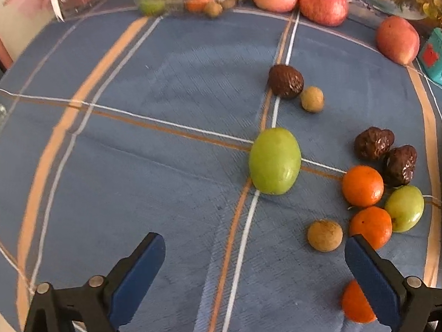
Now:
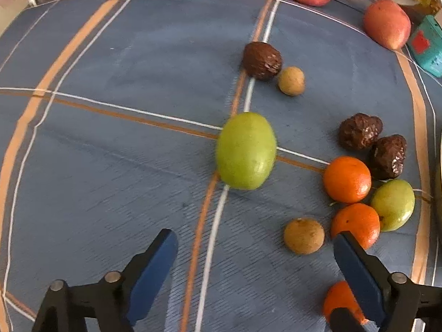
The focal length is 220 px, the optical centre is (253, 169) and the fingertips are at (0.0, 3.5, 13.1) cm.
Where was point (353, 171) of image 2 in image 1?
[367, 178]
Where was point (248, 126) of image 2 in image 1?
[277, 140]
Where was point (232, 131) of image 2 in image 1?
[263, 144]
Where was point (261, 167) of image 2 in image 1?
[288, 175]
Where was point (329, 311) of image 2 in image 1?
[347, 306]
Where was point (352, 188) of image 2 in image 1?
[367, 193]
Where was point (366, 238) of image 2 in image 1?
[379, 237]
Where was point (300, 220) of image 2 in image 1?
[321, 221]
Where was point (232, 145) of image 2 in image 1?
[263, 157]
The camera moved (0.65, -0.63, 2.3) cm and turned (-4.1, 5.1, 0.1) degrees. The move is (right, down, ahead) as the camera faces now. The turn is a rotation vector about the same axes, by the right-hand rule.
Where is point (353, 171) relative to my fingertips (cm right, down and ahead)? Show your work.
Same point in image 1: (367, 178)
Lens distortion: too large to triangulate
Estimated depth ≈ 14.4 cm
Right of the camera ≈ 7.1 cm
Down from the camera ≈ 0.2 cm
Offset = (right, down, depth) − fingertips = (7.1, 0.2, 14.4) − (0.0, 3.5, 13.1) = (7.1, -3.3, 1.3) cm
Between the fingers? no
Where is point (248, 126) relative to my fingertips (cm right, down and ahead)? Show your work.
Same point in image 1: (277, 140)
Lens distortion: small
Corrected for the turn = (277, 140) rotated by (4.1, -5.1, -0.1) degrees = (257, 124)
Shift in x = 257 − 248 = 9 px, too small to triangulate
Estimated depth ≈ 13.3 cm
Right of the camera = (x − centre x) × depth ÷ focal length = (248 − 253) × 13.3 ÷ 220 = -0.3 cm
Down from the camera = (y − centre y) × depth ÷ focal length = (126 − 169) × 13.3 ÷ 220 = -2.6 cm
Offset = (right, down, depth) − fingertips = (-0.3, -2.6, 13.3) − (0.0, 3.5, 13.1) = (-0.3, -6.1, 0.2) cm
Between the fingers? no
